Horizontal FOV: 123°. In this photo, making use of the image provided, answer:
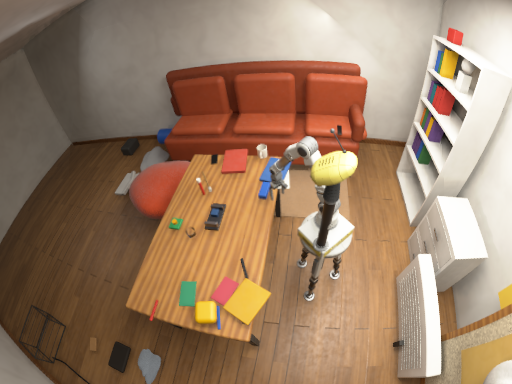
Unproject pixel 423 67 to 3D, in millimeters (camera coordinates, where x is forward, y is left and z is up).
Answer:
(2171, -2078, 1545)

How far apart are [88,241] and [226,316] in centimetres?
246.8

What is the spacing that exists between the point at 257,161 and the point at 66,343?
9.348 feet

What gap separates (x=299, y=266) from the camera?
211.0 centimetres

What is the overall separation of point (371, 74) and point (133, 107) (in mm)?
3634

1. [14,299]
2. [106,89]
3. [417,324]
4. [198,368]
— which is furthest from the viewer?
[106,89]

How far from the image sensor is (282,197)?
8.817 ft

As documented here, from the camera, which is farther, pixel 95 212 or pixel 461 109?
pixel 95 212

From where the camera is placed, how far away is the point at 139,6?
2180 millimetres

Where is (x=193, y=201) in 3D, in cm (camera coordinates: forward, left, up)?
(176.8, 47.3, -7.2)

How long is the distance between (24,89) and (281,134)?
17.322 ft

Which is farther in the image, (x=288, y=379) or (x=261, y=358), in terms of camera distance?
(x=261, y=358)

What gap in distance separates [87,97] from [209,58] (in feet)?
8.545

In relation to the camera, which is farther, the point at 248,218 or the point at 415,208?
the point at 415,208

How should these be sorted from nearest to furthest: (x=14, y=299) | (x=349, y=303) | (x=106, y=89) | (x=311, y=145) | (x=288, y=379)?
(x=311, y=145)
(x=288, y=379)
(x=349, y=303)
(x=14, y=299)
(x=106, y=89)

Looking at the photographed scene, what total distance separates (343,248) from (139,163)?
10.874ft

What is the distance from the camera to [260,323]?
1.815m

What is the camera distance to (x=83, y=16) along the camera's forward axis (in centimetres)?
222.0

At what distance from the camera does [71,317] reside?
6.115ft

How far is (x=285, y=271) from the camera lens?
211.6cm

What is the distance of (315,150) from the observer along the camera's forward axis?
3.615ft

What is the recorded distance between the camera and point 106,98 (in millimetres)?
3396

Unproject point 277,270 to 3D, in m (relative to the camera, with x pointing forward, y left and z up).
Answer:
(2.133, -0.200, -0.729)
